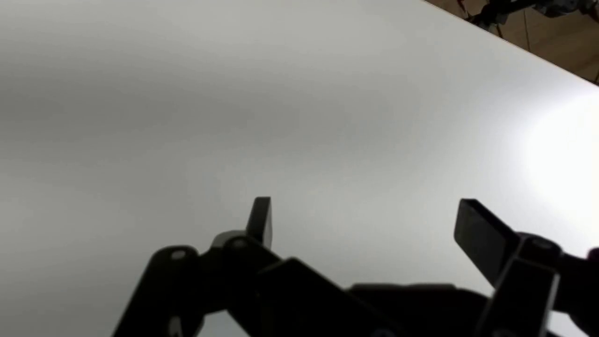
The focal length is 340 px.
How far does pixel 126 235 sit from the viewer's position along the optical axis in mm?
448

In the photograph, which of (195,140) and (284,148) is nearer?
(195,140)

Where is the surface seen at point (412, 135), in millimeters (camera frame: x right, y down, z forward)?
(171, -52, 525)

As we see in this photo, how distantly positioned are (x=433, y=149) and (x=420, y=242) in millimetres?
155

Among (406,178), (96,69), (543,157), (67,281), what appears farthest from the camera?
(543,157)

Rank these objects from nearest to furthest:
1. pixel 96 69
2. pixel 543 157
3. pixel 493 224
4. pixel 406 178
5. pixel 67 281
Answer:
pixel 493 224, pixel 96 69, pixel 67 281, pixel 406 178, pixel 543 157

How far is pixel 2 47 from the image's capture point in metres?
0.371

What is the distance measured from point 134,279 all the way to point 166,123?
0.700ft

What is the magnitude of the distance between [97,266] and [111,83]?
23.4 cm

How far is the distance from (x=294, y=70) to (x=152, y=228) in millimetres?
283

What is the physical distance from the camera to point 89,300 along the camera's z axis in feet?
1.480

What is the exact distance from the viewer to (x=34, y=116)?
390 mm

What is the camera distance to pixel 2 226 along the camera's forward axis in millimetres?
402

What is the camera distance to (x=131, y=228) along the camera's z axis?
1.471ft

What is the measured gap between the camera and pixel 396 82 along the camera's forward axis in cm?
50.2

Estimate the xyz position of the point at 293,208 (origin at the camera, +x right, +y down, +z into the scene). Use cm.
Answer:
(-1.1, 5.5, 49.9)

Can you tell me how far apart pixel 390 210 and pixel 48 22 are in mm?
502

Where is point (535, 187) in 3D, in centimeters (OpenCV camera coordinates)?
(41.1, 3.2, 60.4)

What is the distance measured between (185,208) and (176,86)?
0.523 feet

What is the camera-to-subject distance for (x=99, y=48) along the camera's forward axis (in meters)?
0.396

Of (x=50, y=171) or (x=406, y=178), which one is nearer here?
(x=50, y=171)

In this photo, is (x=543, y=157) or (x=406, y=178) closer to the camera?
(x=406, y=178)

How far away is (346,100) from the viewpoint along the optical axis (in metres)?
0.489
